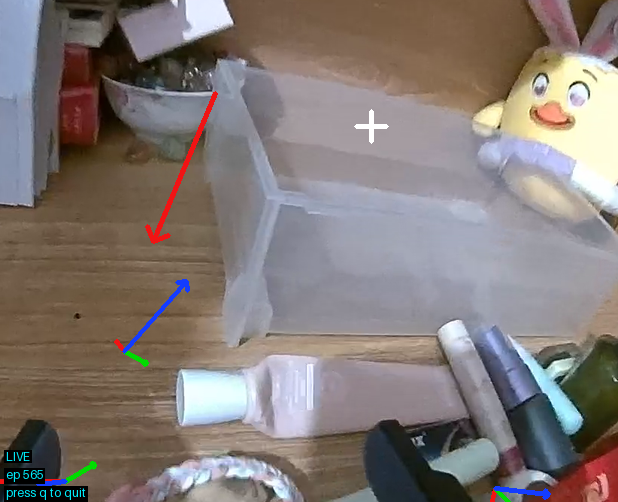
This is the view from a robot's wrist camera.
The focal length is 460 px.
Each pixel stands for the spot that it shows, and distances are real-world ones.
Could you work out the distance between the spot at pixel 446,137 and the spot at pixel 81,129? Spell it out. Two hundred sixty-five millimetres.
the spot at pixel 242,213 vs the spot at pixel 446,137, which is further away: The spot at pixel 446,137.
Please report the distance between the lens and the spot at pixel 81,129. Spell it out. Two hundred sixty-nine millimetres.
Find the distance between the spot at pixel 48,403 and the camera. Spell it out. One hundred forty-eight millimetres.
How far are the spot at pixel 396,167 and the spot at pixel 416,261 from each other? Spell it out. One hundred seventy-three millimetres.
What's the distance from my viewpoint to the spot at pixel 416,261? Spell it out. One hundred ninety-six millimetres.
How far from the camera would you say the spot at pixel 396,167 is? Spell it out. Three hundred fifty-four millimetres.
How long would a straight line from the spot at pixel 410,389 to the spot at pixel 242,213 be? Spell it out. One hundred eight millimetres.
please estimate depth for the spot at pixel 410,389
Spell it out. Two hundred millimetres.
